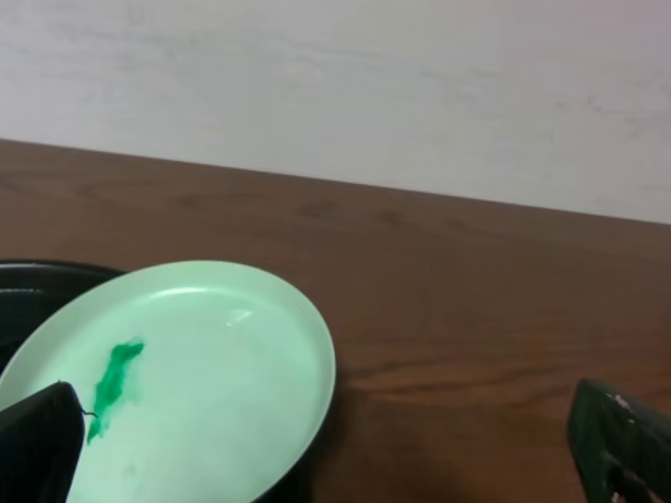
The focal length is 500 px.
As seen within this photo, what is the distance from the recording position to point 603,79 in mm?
535

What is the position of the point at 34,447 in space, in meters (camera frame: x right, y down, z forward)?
(-0.049, 0.032, 0.079)

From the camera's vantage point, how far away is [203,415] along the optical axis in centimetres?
27.0

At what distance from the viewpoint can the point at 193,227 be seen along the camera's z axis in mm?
476

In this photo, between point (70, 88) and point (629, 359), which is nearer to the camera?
point (629, 359)

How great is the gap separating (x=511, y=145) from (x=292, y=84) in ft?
0.85

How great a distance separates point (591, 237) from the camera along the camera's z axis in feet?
1.88

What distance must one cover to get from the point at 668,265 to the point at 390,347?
0.37m

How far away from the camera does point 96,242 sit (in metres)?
0.43

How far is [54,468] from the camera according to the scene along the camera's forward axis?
0.09 metres

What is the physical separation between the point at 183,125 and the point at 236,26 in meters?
0.13

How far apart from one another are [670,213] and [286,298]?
54.0 cm

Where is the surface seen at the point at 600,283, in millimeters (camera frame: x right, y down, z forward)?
(256, 31, 488)

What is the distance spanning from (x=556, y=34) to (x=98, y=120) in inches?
20.08

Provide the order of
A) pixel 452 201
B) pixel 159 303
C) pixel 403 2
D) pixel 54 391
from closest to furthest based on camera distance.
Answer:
pixel 54 391, pixel 159 303, pixel 403 2, pixel 452 201

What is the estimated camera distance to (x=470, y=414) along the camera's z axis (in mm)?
323

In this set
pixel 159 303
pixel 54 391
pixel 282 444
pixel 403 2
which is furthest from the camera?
pixel 403 2

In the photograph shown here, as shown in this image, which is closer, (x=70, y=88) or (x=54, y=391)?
(x=54, y=391)

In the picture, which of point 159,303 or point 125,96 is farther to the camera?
point 125,96

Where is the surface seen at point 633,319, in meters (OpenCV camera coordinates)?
(0.261, 0.060, 0.441)

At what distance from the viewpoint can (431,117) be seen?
55.9cm

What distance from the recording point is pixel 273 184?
1.918ft

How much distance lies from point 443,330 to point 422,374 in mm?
57
